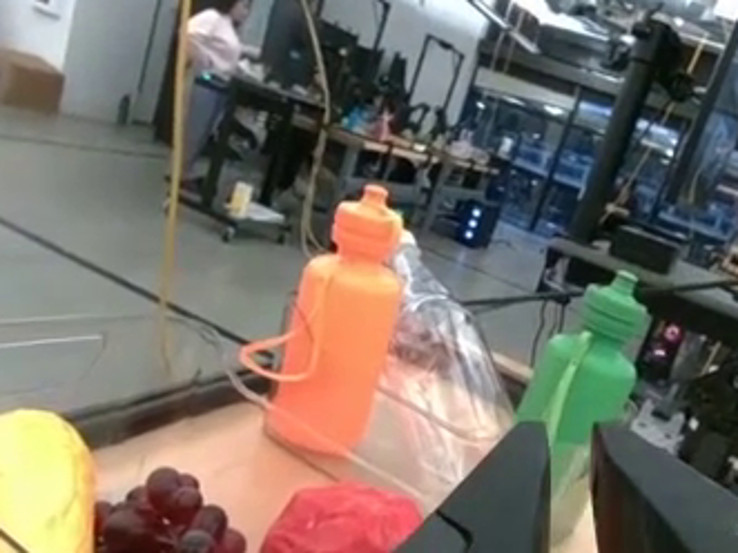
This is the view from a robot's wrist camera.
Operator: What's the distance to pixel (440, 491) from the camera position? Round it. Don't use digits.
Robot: Forty-eight centimetres.
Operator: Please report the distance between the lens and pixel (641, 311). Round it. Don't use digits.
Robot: Fifty centimetres.
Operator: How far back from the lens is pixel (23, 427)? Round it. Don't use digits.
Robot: Thirty-five centimetres.
